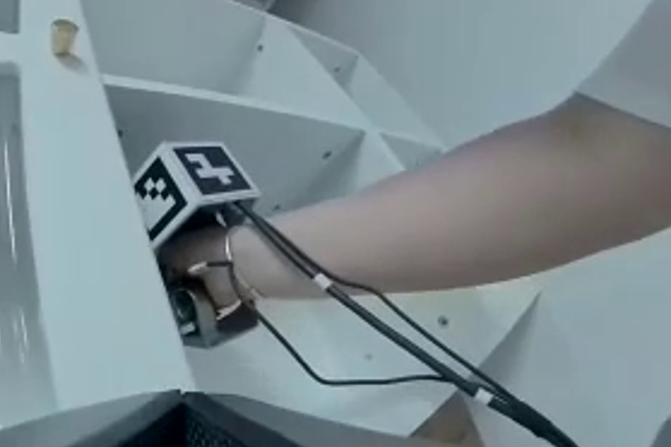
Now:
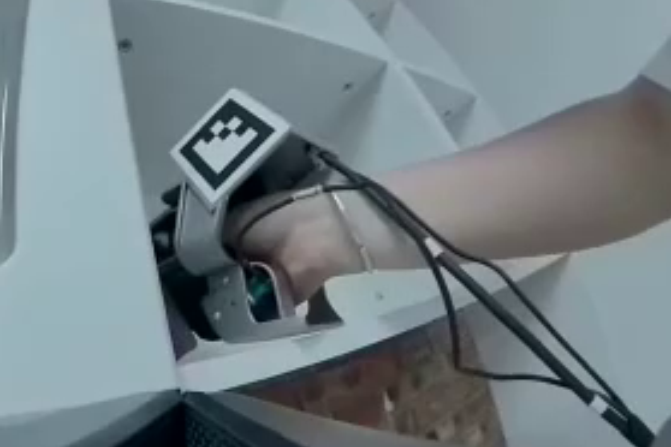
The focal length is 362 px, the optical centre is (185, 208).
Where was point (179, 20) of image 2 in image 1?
[171, 108]
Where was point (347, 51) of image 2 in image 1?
[330, 125]
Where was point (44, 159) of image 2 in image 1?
[75, 331]
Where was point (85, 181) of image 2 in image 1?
[125, 353]
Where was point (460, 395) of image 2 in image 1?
[443, 432]
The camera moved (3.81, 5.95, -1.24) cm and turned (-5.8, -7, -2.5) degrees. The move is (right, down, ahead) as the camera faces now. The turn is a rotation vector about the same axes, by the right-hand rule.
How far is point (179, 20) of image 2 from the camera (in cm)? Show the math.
Match in image 1: (171, 108)
Lens distortion: too large to triangulate
Depth ≈ 33.7 cm
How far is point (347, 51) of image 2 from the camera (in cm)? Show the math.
Match in image 1: (330, 125)
Lens distortion: too large to triangulate
Depth ≈ 41.7 cm
